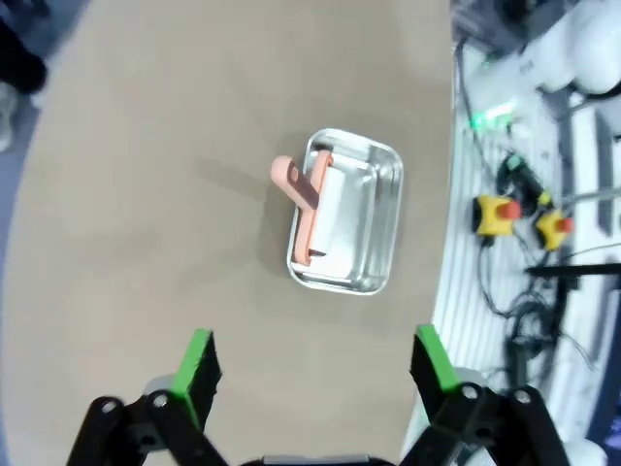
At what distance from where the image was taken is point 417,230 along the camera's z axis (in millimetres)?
495

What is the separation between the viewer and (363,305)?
465 millimetres

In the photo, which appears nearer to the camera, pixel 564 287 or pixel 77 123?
pixel 77 123

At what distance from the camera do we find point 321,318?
1.465ft

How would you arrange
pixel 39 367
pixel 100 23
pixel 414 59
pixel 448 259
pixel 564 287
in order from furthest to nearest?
pixel 564 287
pixel 448 259
pixel 414 59
pixel 100 23
pixel 39 367

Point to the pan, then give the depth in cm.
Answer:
[347,214], 46.3 cm

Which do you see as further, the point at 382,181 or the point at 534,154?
the point at 534,154

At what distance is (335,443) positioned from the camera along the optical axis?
0.442m

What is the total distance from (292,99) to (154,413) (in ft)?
1.407

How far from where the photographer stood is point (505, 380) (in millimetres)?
730

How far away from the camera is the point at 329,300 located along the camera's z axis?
0.450m

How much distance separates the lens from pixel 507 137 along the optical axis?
0.744 metres

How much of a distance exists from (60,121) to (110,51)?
11.4cm

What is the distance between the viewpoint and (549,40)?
496 millimetres

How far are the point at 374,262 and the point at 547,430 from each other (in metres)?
0.375

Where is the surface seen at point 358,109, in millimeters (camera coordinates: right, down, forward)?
(70, -183, 474)

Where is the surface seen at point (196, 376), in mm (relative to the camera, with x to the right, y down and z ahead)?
(-38, 47, 110)

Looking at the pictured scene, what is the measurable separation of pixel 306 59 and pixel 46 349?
0.518 m
